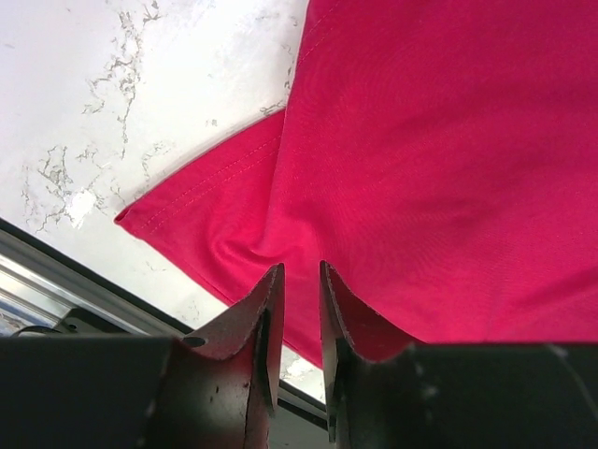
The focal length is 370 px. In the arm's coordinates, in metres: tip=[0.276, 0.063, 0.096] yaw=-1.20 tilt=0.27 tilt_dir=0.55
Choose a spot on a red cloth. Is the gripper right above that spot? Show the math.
Red cloth: at (426, 164)
Where the gripper would land: (307, 181)
Offset right in the image ≈ 0.068 m
Offset up in the image ≈ 0.009 m
Image right, in the arm's axes = (cos(yaw), sin(yaw)) = (cos(-1.20), sin(-1.20)) = (0.362, -0.932)
Image up, in the arm's axes = (-sin(yaw), cos(yaw)) = (0.932, 0.362)
Move = offset right × image right + offset up × image up = 0.068 × (0.362, -0.932) + 0.009 × (0.932, 0.362) = (0.033, -0.060) m
New position = tip + move = (0.276, 0.063) + (0.033, -0.060) = (0.309, 0.003) m
Length of the move = √(0.033² + (-0.060)²) = 0.068 m
Lined up (within 0.02 m)? 0.068 ≥ 0.02, so no
